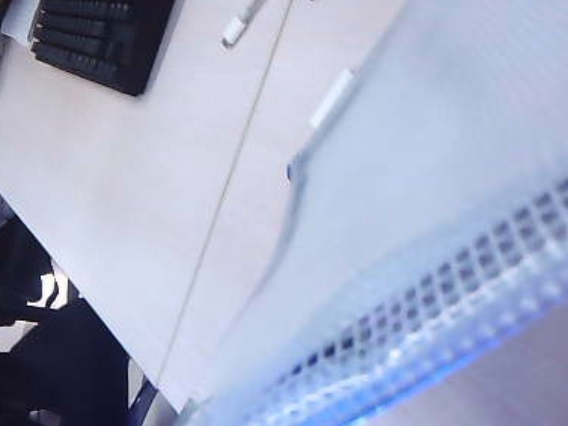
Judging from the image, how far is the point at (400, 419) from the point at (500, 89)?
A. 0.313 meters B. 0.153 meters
B.
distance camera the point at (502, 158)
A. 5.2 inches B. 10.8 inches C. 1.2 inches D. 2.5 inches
B.
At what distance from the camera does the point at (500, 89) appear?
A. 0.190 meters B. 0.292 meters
B.
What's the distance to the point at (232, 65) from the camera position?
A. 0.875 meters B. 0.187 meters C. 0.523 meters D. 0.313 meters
C.
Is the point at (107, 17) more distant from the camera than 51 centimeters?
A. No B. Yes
B.
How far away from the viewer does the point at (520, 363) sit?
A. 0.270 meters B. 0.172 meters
A.
